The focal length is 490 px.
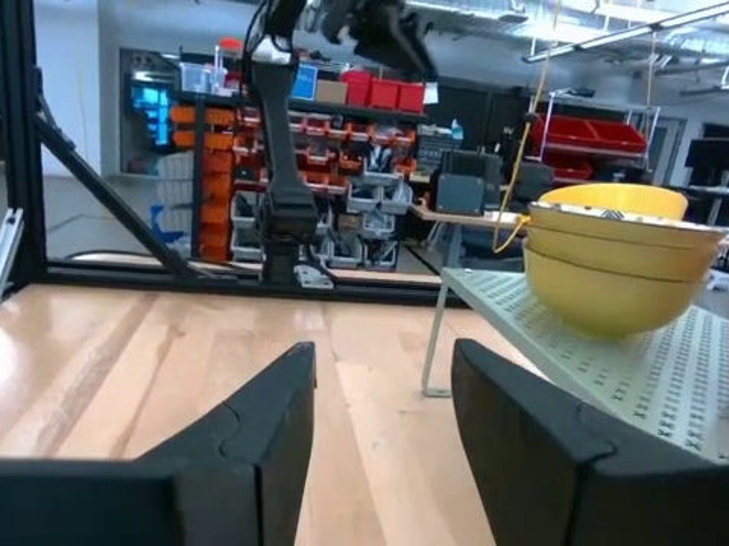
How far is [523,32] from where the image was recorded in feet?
16.015

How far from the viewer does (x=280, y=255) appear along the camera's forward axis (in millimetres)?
752

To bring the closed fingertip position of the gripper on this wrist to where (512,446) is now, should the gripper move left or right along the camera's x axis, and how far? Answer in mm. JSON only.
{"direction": "right", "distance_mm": 20}

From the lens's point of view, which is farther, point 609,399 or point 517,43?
point 517,43

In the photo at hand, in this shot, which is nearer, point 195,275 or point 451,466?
point 451,466

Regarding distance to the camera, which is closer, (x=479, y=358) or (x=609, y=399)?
(x=479, y=358)

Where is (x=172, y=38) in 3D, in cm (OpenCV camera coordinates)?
(-190.8, -232.5, 474.2)

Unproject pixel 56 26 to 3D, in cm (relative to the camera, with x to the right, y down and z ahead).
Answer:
(-296.0, -237.5, 451.4)

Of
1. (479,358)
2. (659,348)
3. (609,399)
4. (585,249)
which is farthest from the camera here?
(659,348)

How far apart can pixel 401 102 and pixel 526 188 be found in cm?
157.5

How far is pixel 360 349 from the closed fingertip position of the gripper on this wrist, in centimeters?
50.9

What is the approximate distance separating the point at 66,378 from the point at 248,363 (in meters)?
0.180

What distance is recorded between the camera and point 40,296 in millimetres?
641

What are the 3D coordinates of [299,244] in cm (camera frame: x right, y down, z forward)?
(-10.1, -4.3, 76.0)

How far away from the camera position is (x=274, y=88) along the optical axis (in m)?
0.774

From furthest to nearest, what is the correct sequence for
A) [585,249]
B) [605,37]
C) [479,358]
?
[605,37], [585,249], [479,358]

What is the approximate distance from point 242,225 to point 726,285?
3761 mm

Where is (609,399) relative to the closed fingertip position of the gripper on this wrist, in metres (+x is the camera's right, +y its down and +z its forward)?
(0.124, 0.047, 0.153)

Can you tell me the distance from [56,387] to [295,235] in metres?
0.389

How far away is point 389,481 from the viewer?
38.1 centimetres

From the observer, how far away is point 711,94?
16.835 feet

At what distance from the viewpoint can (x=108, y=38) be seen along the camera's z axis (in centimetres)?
464.2

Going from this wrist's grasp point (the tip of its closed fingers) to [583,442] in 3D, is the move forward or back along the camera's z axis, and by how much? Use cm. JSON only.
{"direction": "back", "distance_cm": 4.6}

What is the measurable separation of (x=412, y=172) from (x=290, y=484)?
95.38 inches

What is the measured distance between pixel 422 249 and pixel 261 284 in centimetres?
406.3

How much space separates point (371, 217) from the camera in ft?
8.080

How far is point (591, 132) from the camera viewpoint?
4.736m
